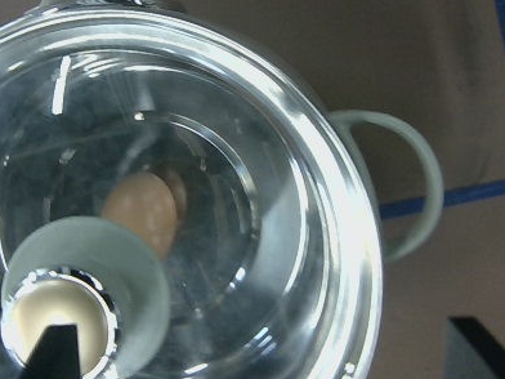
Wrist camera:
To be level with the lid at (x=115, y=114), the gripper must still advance 18.7 cm.
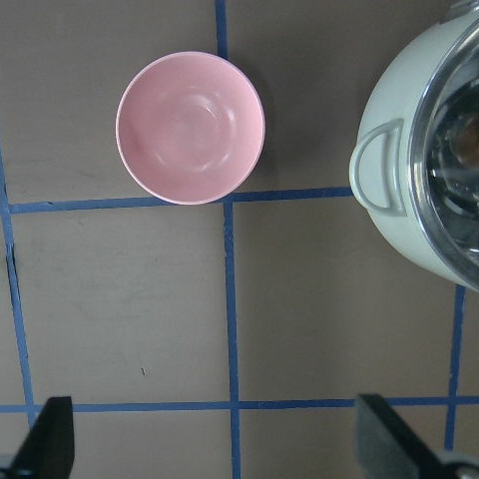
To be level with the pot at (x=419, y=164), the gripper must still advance 18.8 cm.
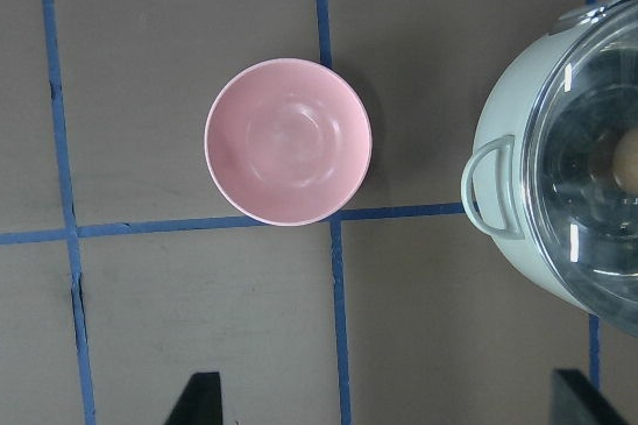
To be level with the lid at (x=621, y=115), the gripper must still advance 29.3 cm.
